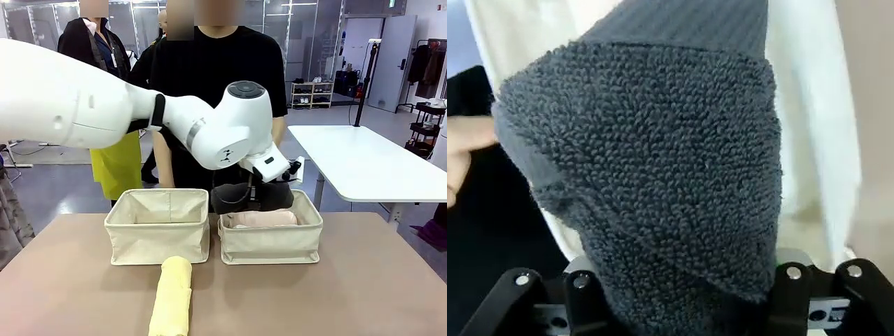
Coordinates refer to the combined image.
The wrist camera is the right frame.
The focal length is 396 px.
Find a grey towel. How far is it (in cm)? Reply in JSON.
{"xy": [653, 178], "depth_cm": 9.0}
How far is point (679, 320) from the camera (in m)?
0.092
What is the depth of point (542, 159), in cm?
8.7
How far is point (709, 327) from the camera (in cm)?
9.3
